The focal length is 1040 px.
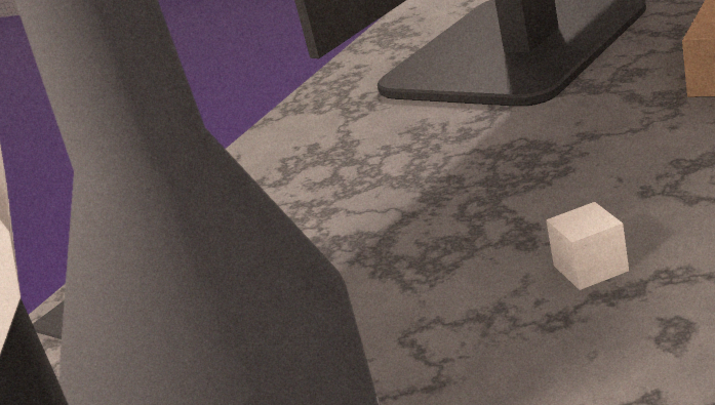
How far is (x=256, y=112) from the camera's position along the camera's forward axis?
2773mm

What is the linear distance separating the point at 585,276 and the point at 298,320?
35.2 centimetres

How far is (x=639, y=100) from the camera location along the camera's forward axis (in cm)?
76.5

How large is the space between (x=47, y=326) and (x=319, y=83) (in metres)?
0.379

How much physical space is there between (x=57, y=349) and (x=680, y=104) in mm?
457

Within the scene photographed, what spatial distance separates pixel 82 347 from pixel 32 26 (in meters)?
0.075

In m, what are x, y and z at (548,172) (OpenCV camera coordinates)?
(0.128, -0.020, 0.700)

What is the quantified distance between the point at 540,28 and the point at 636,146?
0.696 ft

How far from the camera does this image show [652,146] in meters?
0.699

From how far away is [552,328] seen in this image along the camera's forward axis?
547 mm

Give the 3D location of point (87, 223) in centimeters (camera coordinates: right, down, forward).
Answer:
(-6.1, 0.5, 23.8)

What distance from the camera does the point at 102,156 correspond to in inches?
9.08

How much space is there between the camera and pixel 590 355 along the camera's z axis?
20.47 inches

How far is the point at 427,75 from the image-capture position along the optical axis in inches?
34.70

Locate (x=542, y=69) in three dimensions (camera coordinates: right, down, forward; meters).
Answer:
(0.148, -0.107, 0.835)

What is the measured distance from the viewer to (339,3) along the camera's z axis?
71.0cm

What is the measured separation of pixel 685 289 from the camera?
21.63 inches

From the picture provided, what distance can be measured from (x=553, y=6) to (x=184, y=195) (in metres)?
0.714
